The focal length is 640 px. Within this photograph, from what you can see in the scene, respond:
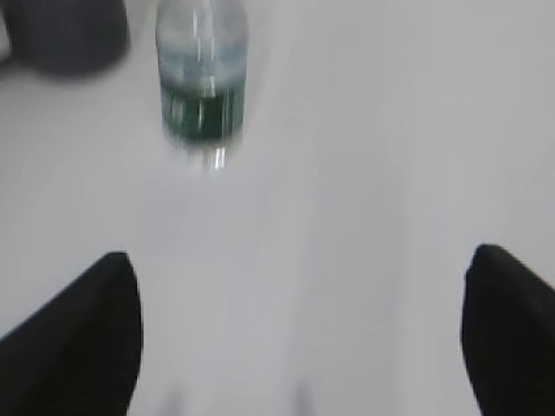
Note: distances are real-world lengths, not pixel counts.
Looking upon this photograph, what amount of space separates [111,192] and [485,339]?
0.407 metres

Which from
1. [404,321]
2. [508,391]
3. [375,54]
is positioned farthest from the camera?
[375,54]

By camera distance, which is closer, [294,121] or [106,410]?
[106,410]

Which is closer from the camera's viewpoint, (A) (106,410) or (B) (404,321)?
(A) (106,410)

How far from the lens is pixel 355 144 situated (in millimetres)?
520

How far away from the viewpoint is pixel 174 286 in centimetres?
43.5

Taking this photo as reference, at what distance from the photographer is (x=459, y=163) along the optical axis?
19.97 inches

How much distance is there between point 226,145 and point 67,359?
40.6 centimetres

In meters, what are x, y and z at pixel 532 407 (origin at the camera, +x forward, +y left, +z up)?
(0.092, -0.036, -0.028)

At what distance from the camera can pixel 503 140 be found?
0.525 meters

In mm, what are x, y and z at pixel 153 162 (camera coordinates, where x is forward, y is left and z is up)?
(502, 96, 36)

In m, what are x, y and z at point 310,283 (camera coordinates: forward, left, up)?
(0.437, -0.022, -0.051)

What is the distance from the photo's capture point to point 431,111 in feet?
1.790

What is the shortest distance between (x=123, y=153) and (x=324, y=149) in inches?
6.23

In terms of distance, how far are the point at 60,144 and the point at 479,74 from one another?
369 millimetres

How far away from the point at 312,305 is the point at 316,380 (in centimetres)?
5.1

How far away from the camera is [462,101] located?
55.5cm

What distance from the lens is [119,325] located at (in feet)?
0.362

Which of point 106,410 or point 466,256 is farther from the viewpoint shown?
point 466,256

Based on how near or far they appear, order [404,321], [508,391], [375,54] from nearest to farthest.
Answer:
[508,391], [404,321], [375,54]

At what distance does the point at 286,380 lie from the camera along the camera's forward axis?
1.296ft

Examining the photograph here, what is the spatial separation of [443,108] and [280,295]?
0.234 meters

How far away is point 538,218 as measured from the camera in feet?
1.560
